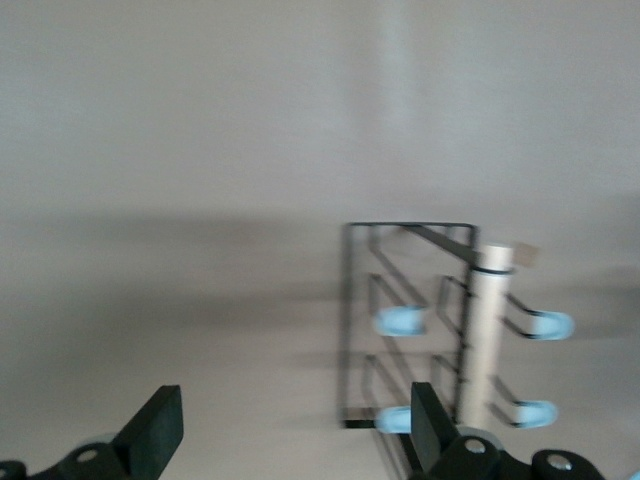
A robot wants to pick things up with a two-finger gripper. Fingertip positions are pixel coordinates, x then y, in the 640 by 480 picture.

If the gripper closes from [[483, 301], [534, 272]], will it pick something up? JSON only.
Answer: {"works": false, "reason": "slips"}

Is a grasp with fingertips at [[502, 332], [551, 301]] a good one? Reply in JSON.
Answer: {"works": true}

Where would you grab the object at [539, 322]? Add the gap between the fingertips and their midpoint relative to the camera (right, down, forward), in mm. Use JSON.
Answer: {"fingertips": [[504, 338], [544, 287]], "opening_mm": 48, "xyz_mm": [151, 51, 288]}

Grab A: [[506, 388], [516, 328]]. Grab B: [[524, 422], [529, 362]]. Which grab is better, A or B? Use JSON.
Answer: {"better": "B", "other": "finger_hits_object"}

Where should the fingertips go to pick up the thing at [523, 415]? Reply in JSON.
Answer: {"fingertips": [[510, 424], [514, 368]]}

